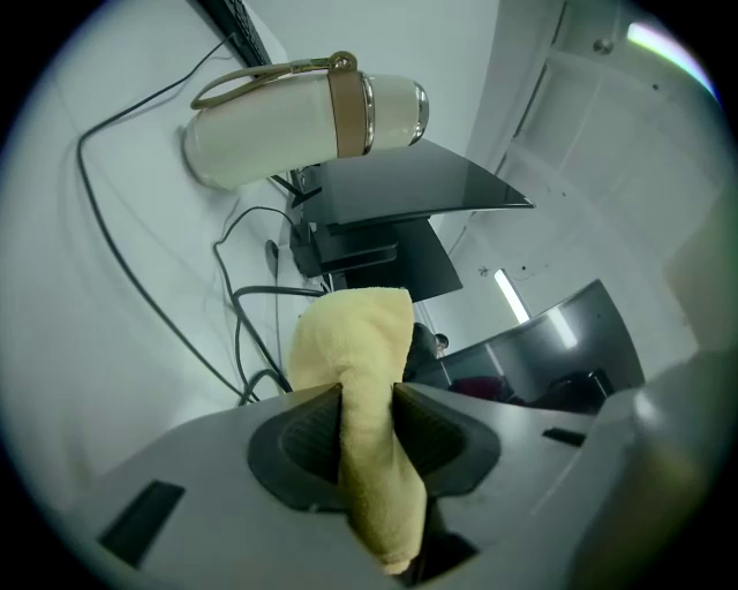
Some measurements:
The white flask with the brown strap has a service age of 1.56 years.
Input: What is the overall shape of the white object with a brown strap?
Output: It is roughly cylindrical, with a rounded base.
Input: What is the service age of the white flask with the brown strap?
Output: The service age of the flask is 1.56 years.
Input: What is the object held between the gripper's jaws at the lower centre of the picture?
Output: It is a pale yellow cloth.
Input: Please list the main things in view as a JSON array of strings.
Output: ["white flask with a brown strap", "yellow cloth", "dark screens", "black cables", "gripper", "white table surface", "ceiling lights"]
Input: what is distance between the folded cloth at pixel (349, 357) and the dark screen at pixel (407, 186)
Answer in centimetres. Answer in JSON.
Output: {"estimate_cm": 25.6}
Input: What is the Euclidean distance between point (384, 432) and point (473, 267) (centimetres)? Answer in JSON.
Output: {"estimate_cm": 383.0}
